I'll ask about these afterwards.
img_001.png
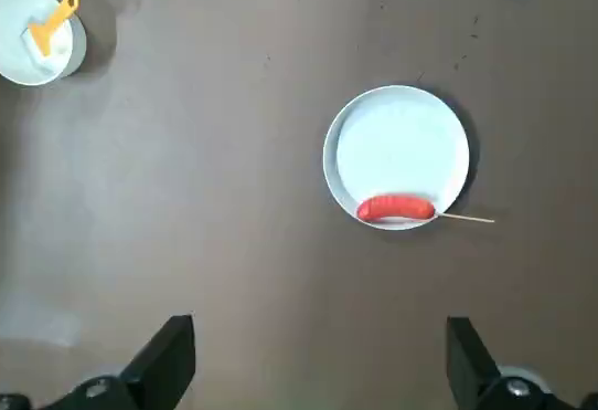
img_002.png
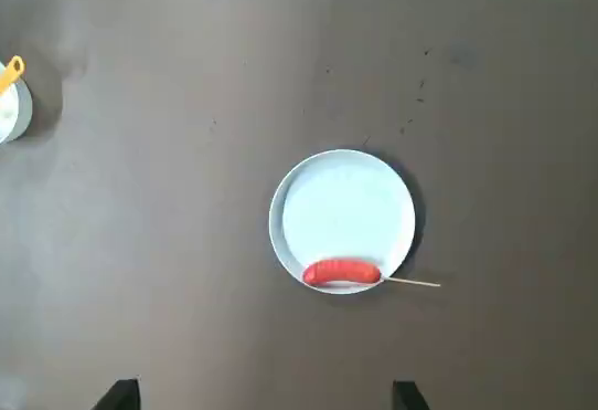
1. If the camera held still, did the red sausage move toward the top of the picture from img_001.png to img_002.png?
no
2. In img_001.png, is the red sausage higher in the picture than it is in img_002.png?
yes
